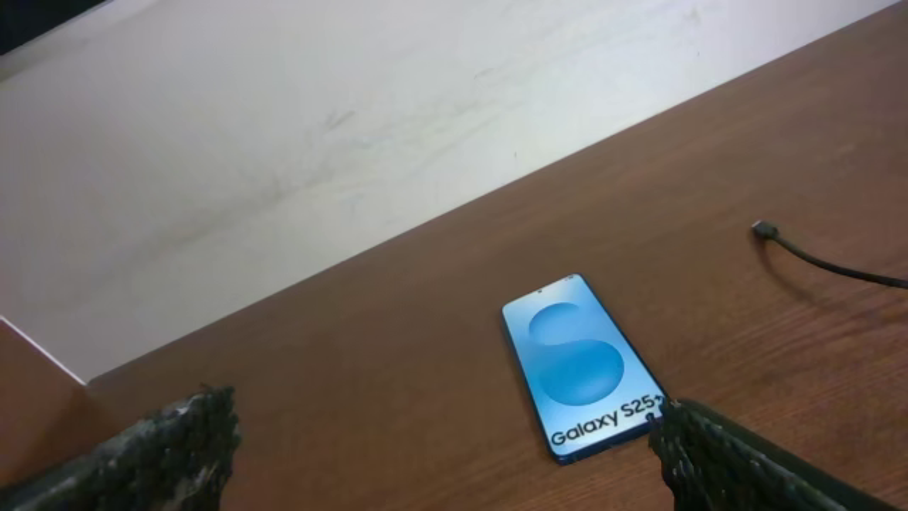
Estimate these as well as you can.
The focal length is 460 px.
(1) The gripper tips — how far from the phone? A rough figure will do.
Solution: My estimate: 22 cm.
